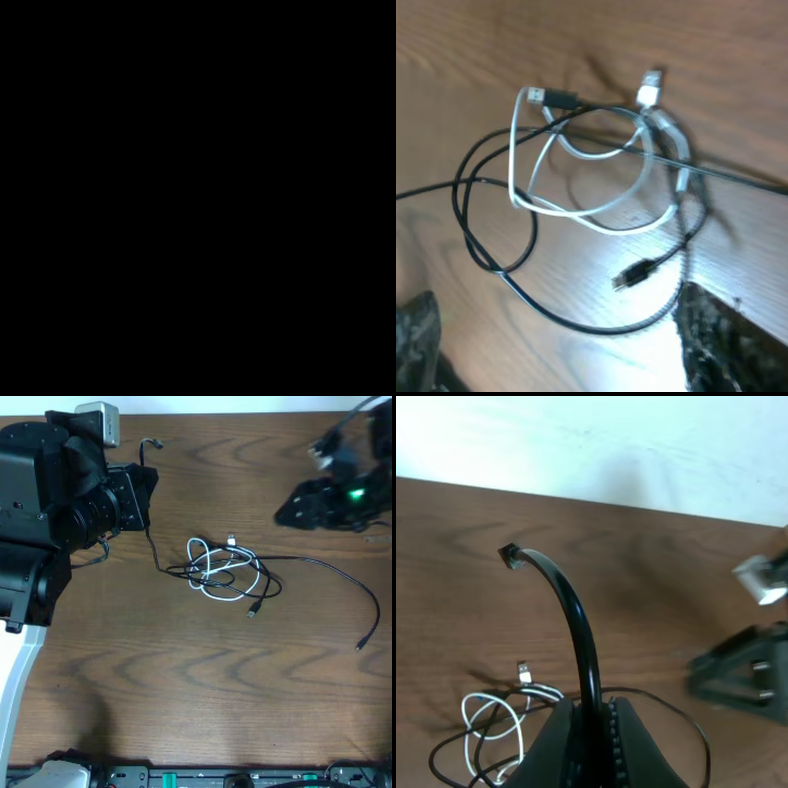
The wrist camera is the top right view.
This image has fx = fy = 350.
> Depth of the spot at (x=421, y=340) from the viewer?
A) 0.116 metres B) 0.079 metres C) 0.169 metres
B)
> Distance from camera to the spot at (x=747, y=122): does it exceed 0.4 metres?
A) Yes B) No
B)
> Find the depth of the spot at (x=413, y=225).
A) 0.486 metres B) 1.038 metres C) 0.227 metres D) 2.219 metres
A)
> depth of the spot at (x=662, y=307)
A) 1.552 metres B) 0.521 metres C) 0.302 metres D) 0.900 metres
C)
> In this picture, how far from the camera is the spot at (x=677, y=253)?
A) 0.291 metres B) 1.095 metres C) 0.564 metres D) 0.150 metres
A)
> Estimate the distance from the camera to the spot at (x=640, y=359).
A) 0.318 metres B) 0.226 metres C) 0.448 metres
A)
